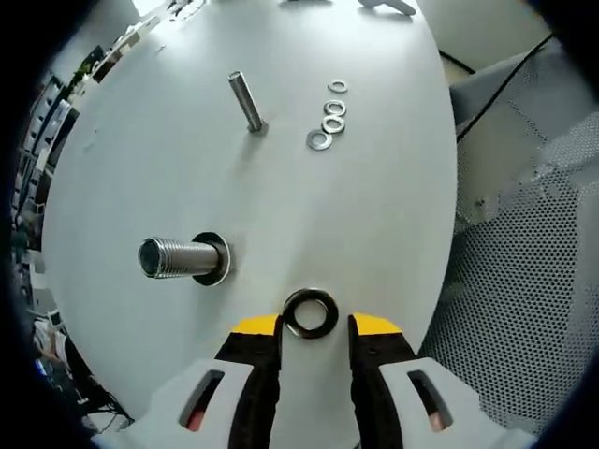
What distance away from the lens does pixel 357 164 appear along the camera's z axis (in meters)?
0.139

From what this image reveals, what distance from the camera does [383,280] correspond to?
0.126m

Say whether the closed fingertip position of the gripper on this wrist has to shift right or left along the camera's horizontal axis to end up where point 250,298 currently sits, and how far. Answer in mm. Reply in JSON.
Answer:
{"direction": "left", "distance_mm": 41}

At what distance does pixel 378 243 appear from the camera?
130 mm

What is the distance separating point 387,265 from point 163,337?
20.2 centimetres

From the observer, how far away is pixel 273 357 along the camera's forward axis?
69 millimetres

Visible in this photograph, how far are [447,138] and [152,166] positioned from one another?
0.294 meters

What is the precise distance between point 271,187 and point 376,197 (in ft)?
0.246

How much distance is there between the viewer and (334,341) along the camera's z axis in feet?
0.397

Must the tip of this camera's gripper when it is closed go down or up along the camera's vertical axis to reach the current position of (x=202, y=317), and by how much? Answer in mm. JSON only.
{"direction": "down", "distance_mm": 18}

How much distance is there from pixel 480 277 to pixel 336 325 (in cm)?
12.7

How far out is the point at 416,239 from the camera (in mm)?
130

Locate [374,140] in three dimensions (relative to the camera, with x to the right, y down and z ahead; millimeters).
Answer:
(49, -70, 142)

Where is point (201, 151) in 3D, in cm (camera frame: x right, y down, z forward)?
(-9.8, -6.8, 14.4)

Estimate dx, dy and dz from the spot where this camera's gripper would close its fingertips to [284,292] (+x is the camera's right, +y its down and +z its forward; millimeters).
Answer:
(-17, -8, 2)

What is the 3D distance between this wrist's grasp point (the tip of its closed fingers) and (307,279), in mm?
17

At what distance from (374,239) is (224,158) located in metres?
0.132

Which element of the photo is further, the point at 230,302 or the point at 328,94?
the point at 328,94

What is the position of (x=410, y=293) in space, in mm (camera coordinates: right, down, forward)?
(69, 46, 124)

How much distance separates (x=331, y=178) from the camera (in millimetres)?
138

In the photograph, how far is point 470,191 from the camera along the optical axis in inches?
6.03

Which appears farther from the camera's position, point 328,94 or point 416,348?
point 328,94

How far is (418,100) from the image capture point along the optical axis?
0.492 feet

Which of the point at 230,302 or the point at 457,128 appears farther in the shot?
the point at 457,128

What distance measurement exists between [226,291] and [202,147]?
0.123 m
